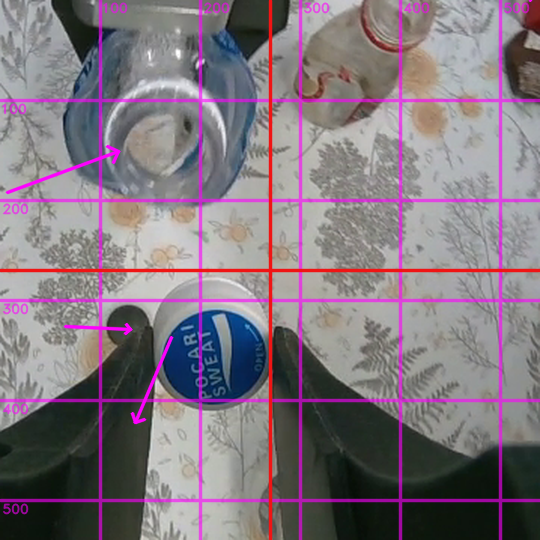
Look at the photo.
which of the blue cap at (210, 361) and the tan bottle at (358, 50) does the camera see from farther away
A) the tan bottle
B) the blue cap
A
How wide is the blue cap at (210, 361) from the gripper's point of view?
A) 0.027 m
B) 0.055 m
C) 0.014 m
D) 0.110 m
A
